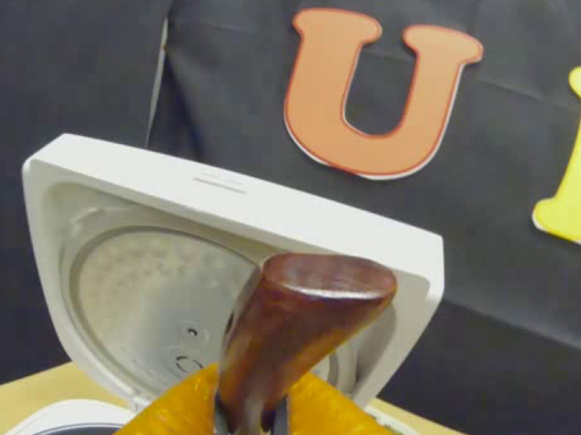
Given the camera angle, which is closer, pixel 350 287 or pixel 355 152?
pixel 350 287

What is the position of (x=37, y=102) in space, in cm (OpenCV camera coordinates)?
(-46.1, -24.0, 62.4)

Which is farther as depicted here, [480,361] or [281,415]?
[480,361]

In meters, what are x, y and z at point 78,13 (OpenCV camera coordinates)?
(-0.373, -0.421, 0.582)

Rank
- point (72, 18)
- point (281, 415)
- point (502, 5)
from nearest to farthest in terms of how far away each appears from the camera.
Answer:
point (281, 415) → point (502, 5) → point (72, 18)

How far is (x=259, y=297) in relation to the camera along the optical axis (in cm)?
8.0

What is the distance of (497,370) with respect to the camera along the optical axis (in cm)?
57.8

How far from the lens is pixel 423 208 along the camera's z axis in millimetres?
619

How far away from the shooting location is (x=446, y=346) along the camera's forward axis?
2.017 ft

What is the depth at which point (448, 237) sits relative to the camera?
0.61 meters

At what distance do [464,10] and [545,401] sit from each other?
2.437 ft

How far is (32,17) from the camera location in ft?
1.88

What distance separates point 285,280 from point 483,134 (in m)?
0.60

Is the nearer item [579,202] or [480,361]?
[579,202]

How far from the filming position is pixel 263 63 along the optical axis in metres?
0.68

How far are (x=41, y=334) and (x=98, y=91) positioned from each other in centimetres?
65.0

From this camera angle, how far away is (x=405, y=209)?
63.1 cm

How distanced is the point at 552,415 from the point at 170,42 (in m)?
1.09

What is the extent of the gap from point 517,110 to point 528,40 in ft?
0.45

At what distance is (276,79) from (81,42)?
36.7cm

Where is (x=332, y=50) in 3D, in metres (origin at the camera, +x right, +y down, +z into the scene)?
(0.075, -0.309, 0.622)

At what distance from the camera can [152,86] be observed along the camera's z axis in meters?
0.71

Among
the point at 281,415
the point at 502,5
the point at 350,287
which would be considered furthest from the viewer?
the point at 502,5
